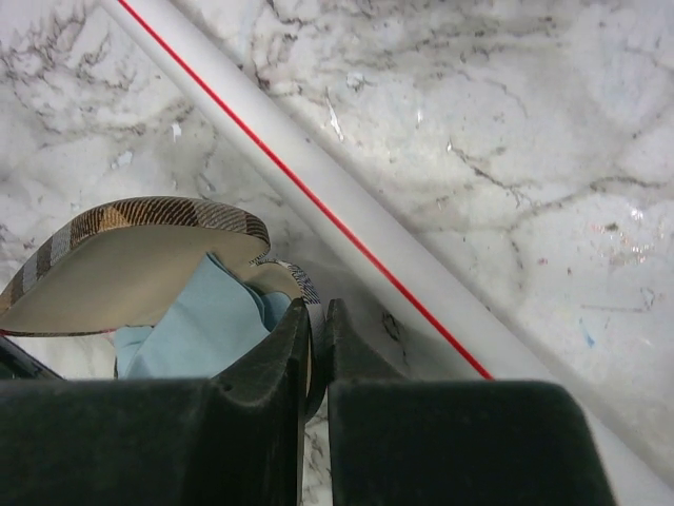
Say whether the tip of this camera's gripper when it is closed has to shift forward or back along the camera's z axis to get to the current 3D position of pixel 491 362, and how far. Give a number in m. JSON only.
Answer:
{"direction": "back", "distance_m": 0.023}

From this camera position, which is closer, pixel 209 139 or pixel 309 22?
pixel 309 22

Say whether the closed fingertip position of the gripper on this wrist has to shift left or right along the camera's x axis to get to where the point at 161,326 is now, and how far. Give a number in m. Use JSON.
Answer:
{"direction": "left", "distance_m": 0.072}

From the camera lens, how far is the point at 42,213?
0.881 feet

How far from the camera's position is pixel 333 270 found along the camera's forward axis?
179 millimetres

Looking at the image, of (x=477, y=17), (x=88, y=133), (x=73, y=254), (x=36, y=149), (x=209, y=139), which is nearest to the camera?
(x=73, y=254)

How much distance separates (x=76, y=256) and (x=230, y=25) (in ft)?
0.436

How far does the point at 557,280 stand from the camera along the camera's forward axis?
141 millimetres

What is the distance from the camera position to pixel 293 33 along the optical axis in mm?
179

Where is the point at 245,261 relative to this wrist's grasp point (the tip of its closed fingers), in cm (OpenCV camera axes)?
(-2.9, -1.7, 0.5)

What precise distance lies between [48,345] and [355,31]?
27.5cm

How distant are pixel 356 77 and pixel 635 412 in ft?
0.516

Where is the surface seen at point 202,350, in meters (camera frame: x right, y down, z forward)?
(-0.057, 0.039, 0.172)

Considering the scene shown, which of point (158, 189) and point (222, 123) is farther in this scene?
point (158, 189)

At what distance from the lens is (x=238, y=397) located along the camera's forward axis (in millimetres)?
67

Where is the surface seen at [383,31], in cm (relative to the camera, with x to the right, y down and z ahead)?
(1.7, -8.9, 16.2)

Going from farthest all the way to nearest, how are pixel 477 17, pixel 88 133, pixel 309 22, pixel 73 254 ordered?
pixel 88 133 → pixel 309 22 → pixel 477 17 → pixel 73 254

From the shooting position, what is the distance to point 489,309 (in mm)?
152

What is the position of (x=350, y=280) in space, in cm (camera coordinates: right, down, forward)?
(0.4, 1.1, 17.6)

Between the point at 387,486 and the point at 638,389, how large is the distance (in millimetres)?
143

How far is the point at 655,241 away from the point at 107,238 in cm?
16.4

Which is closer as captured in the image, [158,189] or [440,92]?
[440,92]

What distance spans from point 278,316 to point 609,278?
0.379ft

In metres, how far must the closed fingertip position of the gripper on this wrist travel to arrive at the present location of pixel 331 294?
0.031

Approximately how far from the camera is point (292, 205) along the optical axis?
0.158 m

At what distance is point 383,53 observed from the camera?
6.40 inches

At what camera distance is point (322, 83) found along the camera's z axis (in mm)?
175
